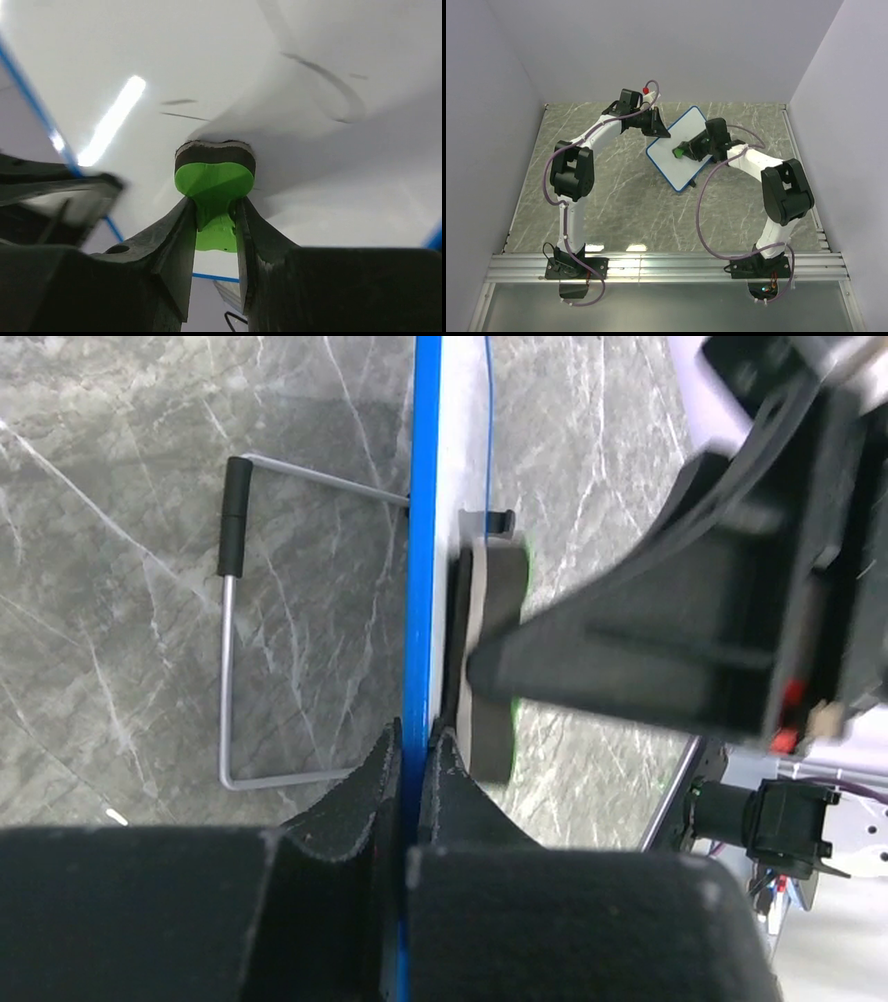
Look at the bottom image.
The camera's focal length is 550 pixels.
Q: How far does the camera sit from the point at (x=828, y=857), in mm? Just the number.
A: 474
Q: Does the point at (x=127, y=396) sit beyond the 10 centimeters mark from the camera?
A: yes
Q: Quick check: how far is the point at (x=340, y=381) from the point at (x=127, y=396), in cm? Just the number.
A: 10.4
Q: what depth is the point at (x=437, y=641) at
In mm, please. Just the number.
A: 137
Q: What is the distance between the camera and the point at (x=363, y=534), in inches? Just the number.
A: 11.5
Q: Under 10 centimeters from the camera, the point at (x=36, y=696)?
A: no
